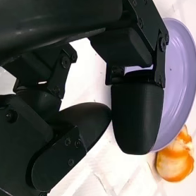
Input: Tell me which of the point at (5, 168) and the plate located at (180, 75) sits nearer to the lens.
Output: point at (5, 168)
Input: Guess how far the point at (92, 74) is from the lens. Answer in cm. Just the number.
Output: 33.2
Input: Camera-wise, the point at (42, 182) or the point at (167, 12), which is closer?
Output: point at (42, 182)
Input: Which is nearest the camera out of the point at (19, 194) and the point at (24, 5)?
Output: point at (24, 5)
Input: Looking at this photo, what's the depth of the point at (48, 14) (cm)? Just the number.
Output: 6.9
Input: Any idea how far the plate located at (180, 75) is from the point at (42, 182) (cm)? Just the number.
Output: 40.0
